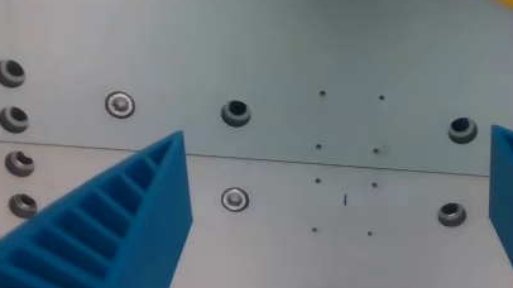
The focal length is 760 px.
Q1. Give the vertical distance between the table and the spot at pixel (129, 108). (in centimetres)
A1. 0.0 cm

